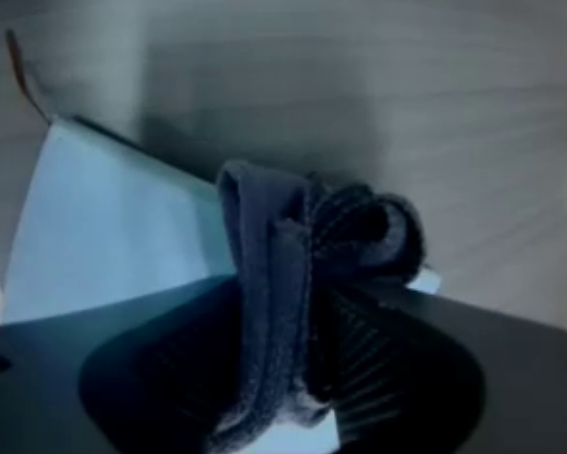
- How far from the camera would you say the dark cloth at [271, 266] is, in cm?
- 10.2 cm
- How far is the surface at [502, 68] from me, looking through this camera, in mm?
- 146 mm
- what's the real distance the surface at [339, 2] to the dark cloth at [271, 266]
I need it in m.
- 0.118 m
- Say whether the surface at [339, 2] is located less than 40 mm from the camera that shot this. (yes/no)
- no
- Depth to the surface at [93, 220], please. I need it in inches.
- 4.2 in
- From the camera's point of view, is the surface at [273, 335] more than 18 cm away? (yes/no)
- no
